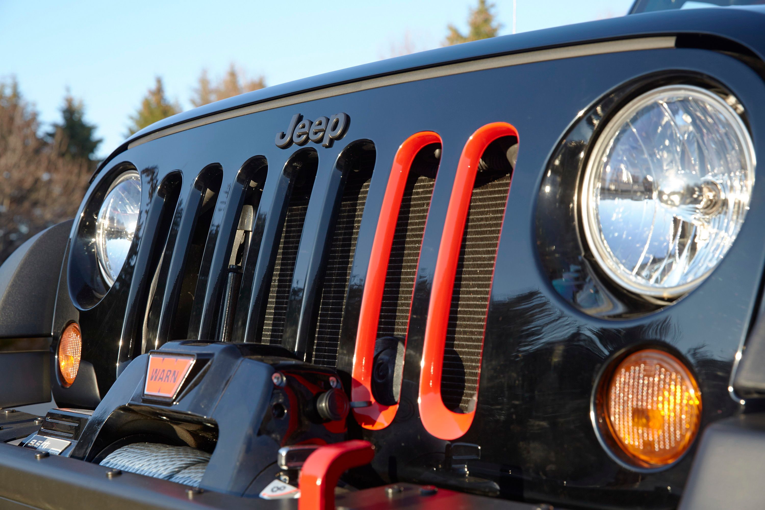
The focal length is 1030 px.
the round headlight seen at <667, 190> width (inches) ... 6.8
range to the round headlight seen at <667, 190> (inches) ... 33.1
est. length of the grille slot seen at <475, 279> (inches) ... 10.4
